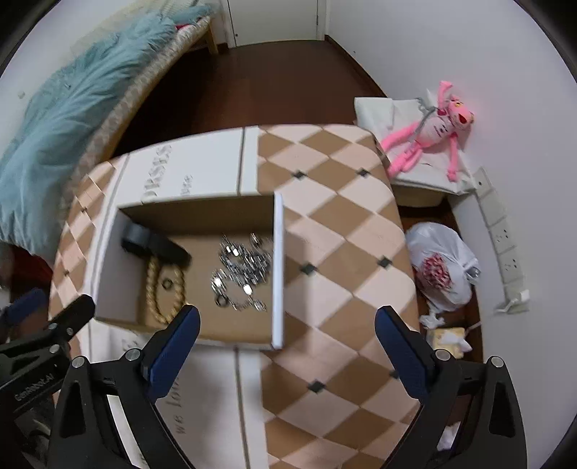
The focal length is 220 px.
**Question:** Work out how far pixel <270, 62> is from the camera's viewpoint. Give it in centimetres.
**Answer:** 122.8 cm

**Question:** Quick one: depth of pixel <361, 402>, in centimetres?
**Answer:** 17.0 cm

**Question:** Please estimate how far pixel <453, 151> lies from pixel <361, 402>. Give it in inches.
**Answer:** 28.2 in

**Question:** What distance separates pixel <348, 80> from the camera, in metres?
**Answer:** 1.101 m

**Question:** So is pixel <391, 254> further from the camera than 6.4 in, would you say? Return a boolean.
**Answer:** true

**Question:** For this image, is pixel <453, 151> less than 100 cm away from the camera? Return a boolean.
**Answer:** true

